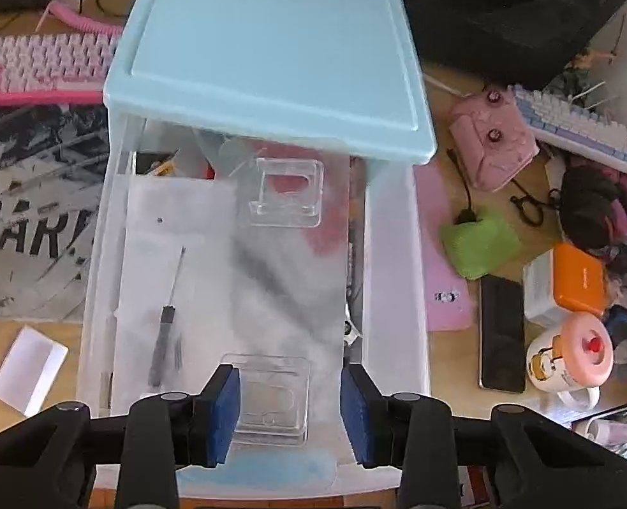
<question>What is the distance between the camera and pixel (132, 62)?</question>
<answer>19.1 cm</answer>
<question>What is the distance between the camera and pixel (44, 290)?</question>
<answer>39.9 cm</answer>
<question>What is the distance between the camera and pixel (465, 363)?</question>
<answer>52.9 cm</answer>
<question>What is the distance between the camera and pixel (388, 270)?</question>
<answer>24.4 cm</answer>
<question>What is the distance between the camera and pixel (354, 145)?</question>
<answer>21.4 cm</answer>
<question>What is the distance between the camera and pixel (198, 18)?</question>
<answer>21.4 cm</answer>
